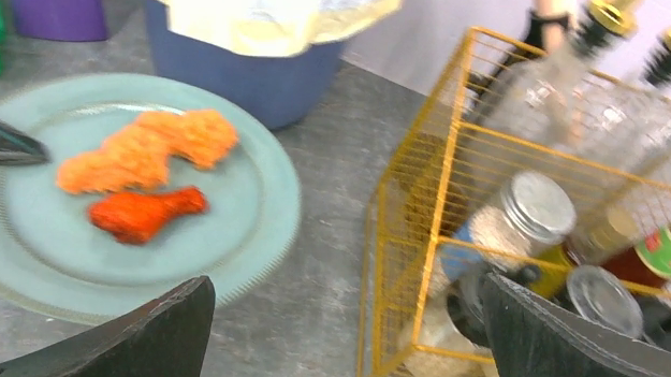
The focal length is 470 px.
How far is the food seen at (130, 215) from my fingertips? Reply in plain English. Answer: Distance from the fingertips to the food seen at (130, 215): 185 millimeters.
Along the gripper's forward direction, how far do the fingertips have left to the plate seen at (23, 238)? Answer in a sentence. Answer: The forward offset of the plate from the gripper's fingertips along the gripper's pointing direction is 86 millimeters.
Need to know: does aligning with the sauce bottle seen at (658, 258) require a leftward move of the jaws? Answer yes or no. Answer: No
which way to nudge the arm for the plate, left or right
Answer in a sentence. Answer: Relative to the end effector, the plate falls on the left.
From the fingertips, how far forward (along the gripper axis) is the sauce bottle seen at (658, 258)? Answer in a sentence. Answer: The approach-axis offset between the TCP and the sauce bottle seen at (658, 258) is 143 millimeters.
